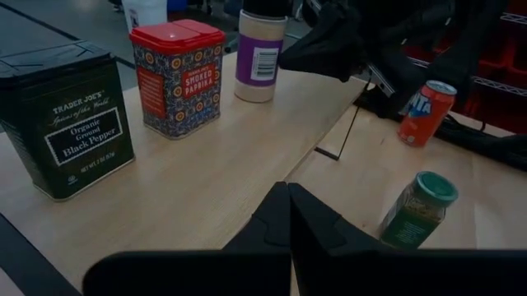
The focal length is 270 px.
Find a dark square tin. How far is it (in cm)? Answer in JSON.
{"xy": [67, 115], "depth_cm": 14.3}
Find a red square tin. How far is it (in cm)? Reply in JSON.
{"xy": [179, 76], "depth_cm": 19.9}
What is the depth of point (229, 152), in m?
0.226
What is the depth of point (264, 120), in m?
0.273
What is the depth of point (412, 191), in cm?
29.6
